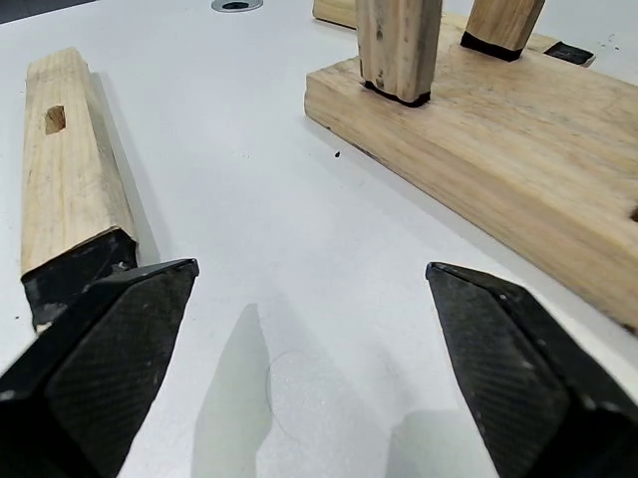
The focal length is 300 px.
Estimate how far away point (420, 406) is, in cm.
10.0
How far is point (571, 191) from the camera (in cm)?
12.3
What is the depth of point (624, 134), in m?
0.15
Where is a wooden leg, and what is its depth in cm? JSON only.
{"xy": [397, 30], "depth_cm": 14.4}
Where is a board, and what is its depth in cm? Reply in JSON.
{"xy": [523, 144], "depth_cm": 14.3}
